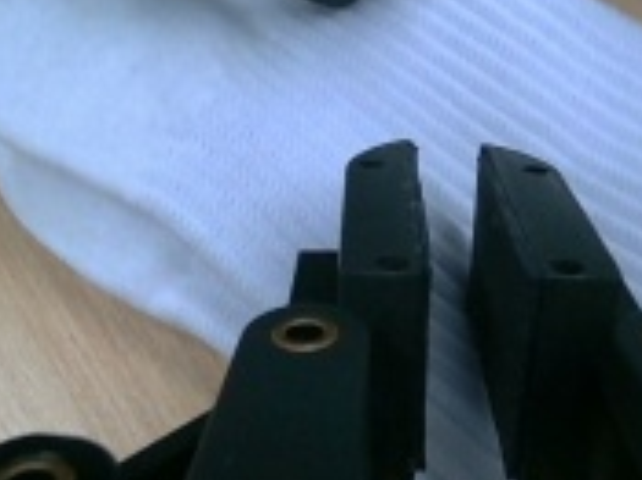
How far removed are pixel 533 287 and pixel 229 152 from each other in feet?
0.184

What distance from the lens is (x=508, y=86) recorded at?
12.3 centimetres

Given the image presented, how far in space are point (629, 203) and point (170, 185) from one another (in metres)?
0.066

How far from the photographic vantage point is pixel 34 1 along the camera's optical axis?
5.08 inches

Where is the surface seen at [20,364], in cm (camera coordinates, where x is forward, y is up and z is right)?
(12.5, -1.9, -4.5)

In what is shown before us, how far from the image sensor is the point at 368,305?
7.5cm

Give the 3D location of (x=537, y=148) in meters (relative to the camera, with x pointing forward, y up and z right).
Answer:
(0.119, 0.014, 0.033)

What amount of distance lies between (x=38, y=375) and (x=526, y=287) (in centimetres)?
8.1

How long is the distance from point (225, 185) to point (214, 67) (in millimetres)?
24

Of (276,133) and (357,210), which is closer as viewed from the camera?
(357,210)

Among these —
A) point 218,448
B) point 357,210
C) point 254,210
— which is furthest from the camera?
point 254,210

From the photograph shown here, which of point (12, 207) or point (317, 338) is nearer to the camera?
point (317, 338)

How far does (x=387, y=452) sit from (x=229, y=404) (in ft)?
0.073

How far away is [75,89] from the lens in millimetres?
120

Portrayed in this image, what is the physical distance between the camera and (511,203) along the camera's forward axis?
3.34 inches

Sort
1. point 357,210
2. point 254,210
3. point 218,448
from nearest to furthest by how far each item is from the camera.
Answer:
point 218,448 → point 357,210 → point 254,210

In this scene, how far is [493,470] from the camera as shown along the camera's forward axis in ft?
0.299

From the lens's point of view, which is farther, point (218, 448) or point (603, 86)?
point (603, 86)

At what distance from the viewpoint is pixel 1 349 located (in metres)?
0.126

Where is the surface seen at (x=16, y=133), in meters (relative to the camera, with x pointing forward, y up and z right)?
(0.115, 0.015, -0.043)

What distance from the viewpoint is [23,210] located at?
0.122 m

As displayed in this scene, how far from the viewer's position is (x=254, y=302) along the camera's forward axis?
102 millimetres

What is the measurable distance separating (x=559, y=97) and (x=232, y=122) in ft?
0.167
